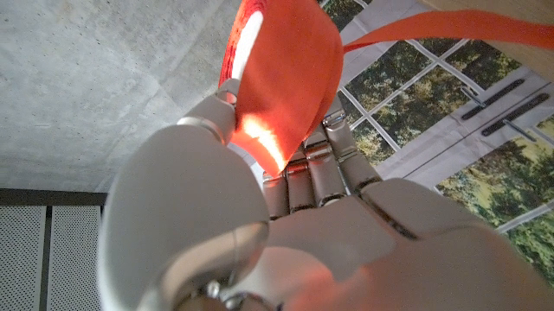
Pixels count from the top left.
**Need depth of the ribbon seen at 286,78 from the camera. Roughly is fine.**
Roughly 9 centimetres.

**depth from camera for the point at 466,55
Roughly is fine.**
Roughly 45 centimetres.

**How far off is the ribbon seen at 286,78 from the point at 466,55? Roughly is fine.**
Roughly 61 centimetres.

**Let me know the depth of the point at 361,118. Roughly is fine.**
Roughly 53 centimetres.

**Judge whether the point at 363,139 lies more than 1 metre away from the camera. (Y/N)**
N.

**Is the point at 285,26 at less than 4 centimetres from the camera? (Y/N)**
N.

